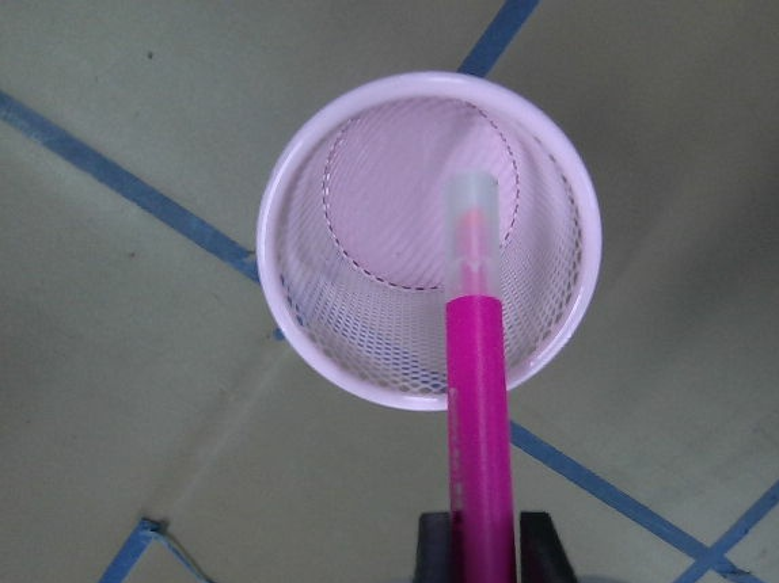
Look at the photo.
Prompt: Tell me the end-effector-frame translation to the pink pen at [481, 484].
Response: left by 0.1 centimeters; up by 2.0 centimeters; back by 0.6 centimeters

